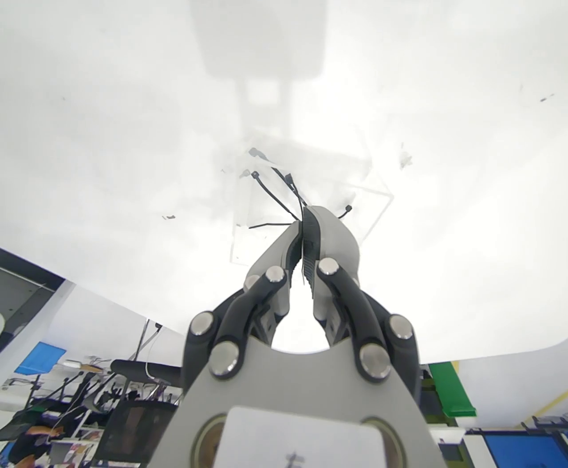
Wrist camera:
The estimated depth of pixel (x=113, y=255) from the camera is 22.0cm.
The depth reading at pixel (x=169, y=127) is 13.3cm.
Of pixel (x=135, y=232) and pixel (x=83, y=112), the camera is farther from pixel (x=135, y=232).
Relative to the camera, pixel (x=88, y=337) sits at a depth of 211.5cm.
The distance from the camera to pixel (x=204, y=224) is 18.7cm.
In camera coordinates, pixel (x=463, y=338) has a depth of 32.3cm.
